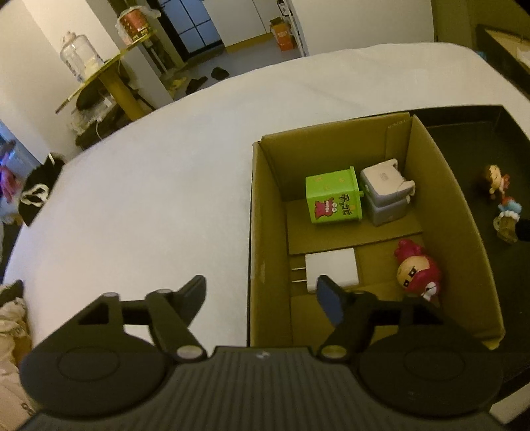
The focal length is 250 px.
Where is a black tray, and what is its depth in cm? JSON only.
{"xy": [460, 127], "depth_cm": 25.1}
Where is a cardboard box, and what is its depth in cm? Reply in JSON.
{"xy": [286, 315], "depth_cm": 19.4}
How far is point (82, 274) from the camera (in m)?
0.376
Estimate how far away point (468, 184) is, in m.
0.213
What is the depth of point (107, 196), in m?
0.488
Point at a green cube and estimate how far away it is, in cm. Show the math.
Location: (334, 196)
Opposite edges: (307, 204), (362, 191)
Span in pixels = √((362 − 307)² + (204 − 191)²) = 57 px
Actual span ≈ 5.0 cm
Depth = focal length × actual span ÷ span in pixels = 250 × 5.0 ÷ 57 = 21.9 cm
